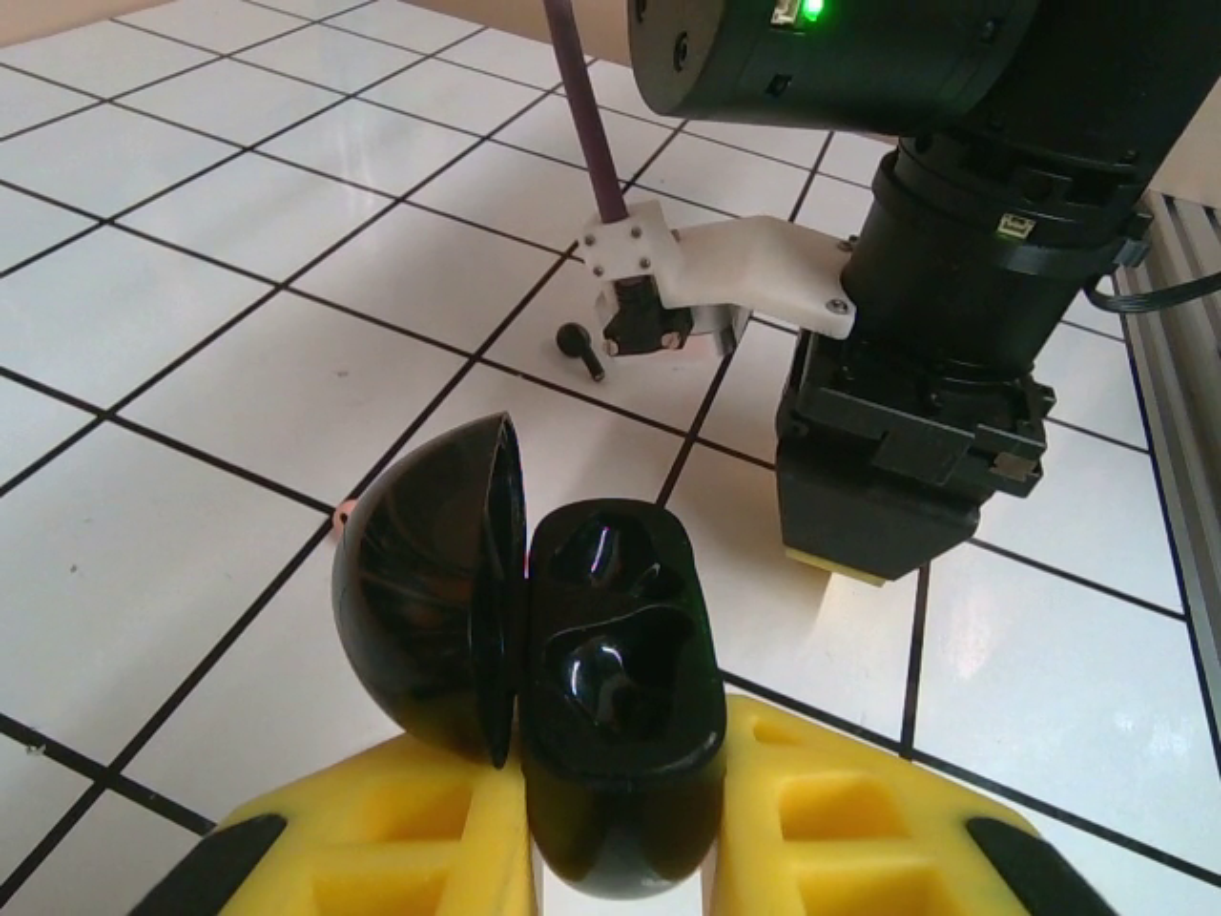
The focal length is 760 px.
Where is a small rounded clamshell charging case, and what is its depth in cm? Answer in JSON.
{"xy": [582, 630], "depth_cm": 7.8}
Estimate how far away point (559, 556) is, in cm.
9.1
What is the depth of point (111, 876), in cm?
17.8
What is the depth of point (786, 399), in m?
0.212
